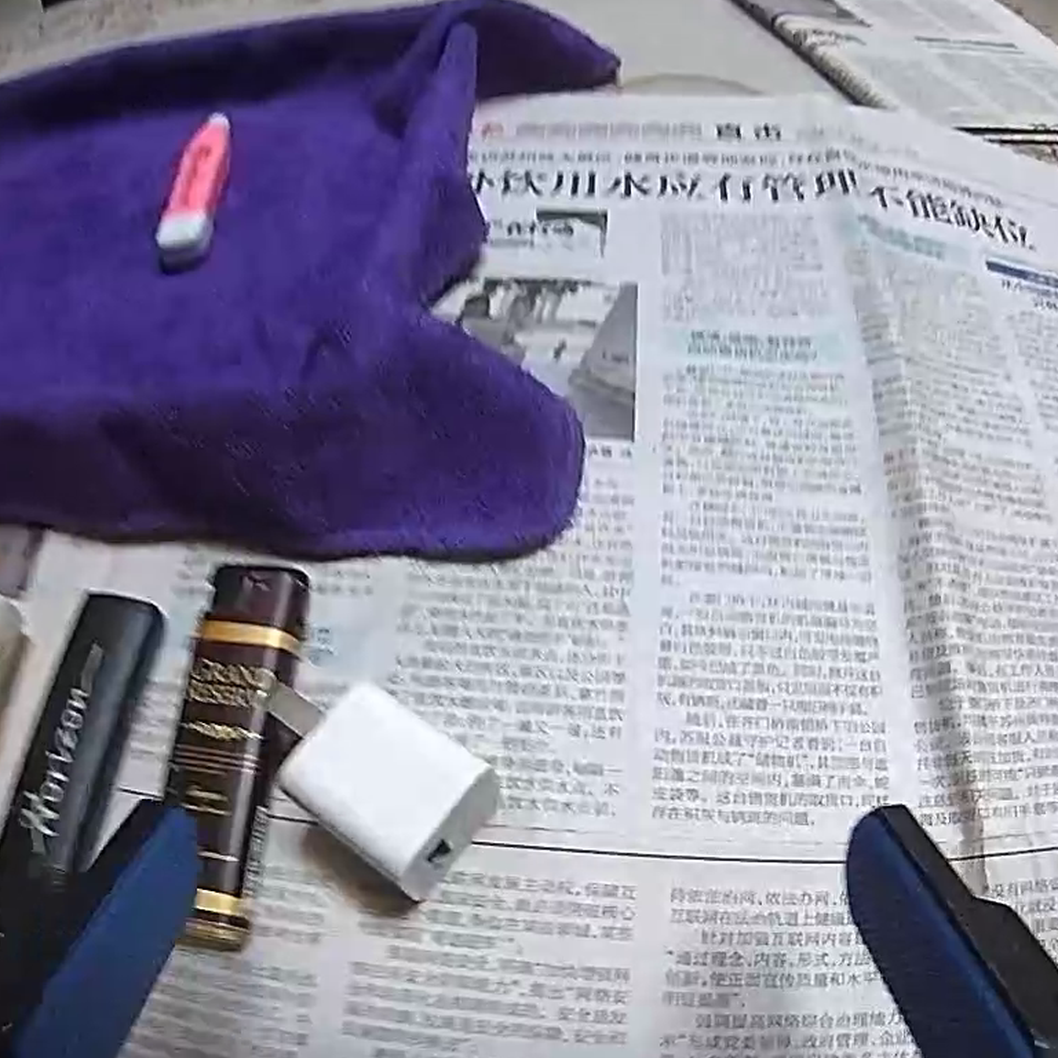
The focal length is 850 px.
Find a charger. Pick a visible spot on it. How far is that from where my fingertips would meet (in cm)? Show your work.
Where the fingertips would meet: at (529, 813), depth ≈ 12.9 cm
Charger: at (390, 790), depth ≈ 13.4 cm
Ahead = object depth − fingertip depth = 13.4 − 12.9 = 0.5 cm
Right of the fingertips ≈ -2.3 cm
Down from the fingertips ≈ -0.2 cm
Total distance = √(ahead² + right² + down²) = √(0.5² + (-2.3)² + (-0.2)²) = 2.4 cm
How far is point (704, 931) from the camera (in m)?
0.144
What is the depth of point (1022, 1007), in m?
0.066
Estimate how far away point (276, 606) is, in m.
0.171
